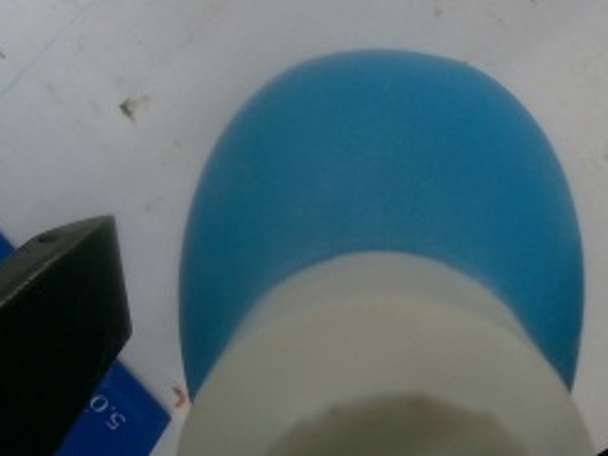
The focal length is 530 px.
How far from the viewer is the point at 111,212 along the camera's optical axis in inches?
9.38

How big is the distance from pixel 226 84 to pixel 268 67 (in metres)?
0.019

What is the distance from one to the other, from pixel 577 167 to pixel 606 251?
0.127 feet

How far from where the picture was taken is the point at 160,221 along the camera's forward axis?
0.237 metres

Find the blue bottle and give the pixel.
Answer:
(386, 182)

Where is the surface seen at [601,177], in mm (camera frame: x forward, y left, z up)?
(211, -122, 21)

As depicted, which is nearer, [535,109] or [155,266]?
[535,109]

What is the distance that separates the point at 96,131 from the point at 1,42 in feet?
0.171

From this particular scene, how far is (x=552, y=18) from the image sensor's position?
0.649 ft

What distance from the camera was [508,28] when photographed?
7.89 inches

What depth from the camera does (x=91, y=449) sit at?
0.212 meters

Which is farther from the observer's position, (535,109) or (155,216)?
(155,216)

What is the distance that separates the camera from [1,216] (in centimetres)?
24.4

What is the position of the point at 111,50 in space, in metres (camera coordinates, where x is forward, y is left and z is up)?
(0.220, 0.079, 0.073)

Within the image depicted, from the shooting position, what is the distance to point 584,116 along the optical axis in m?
0.206

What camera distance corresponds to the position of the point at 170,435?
26.5cm

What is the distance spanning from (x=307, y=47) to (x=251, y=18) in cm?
2.5
